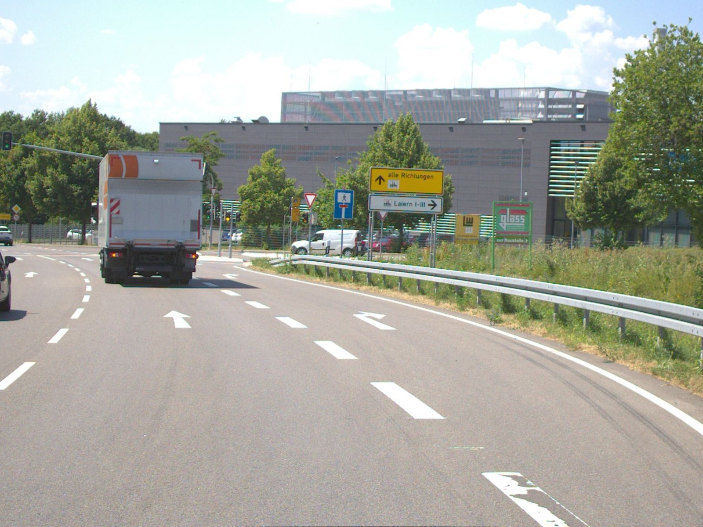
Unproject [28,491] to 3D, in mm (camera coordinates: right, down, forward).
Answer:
(-1922, 1349, 8994)

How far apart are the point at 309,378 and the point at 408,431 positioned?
416 cm

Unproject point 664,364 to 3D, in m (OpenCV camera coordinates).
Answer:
(3.73, 1.20, 17.91)

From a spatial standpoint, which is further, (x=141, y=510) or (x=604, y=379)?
(x=604, y=379)

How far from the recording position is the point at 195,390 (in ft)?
47.7

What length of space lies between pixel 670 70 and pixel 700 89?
0.93 meters

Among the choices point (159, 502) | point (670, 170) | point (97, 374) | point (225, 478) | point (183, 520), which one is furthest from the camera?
point (670, 170)

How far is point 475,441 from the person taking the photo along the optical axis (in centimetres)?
1130

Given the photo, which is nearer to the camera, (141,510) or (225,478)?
(141,510)

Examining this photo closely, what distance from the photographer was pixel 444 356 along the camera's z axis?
62.9 feet

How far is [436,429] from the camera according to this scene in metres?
12.0

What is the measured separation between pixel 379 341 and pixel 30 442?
1115 cm

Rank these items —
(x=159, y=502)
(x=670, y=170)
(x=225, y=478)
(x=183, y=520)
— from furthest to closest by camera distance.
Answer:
1. (x=670, y=170)
2. (x=225, y=478)
3. (x=159, y=502)
4. (x=183, y=520)

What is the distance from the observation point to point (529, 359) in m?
19.0

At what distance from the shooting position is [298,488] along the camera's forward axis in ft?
29.9

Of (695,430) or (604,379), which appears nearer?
(695,430)

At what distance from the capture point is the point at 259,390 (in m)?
14.6

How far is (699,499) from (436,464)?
6.22ft

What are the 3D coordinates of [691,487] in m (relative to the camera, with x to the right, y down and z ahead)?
(2.15, 1.41, 9.52)

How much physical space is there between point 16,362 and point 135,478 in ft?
27.4

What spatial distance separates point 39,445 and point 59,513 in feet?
8.32

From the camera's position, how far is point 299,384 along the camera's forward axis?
15.4m

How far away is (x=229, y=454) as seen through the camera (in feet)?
34.7
